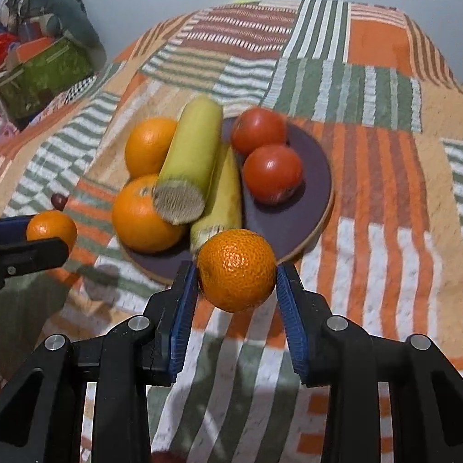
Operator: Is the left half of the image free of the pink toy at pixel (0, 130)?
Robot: no
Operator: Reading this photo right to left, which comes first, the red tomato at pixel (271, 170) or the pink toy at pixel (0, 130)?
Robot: the red tomato
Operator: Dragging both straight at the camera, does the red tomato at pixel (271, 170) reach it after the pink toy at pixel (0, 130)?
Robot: no
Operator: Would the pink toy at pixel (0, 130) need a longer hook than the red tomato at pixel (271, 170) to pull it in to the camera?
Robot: yes
